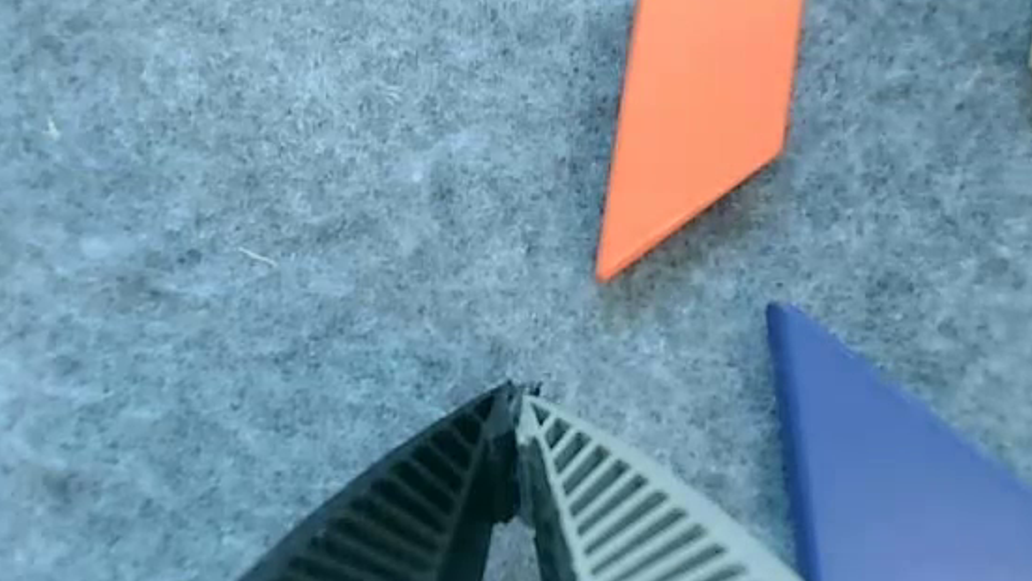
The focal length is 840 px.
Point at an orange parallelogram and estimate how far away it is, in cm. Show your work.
Location: (712, 49)
Endpoints: (630, 54), (791, 78)
Size in the image = sqrt((791 - 630)^2 + (78 - 54)^2) = 163 px
Real size ≈ 2.4 cm
Distance = focal length * real size / size in the image = 840 * 2.4 / 163 = 12.4 cm
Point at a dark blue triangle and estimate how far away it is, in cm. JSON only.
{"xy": [909, 518], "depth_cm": 12.0}
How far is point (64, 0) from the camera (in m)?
0.138
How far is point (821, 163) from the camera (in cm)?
13.4
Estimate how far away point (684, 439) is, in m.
0.131
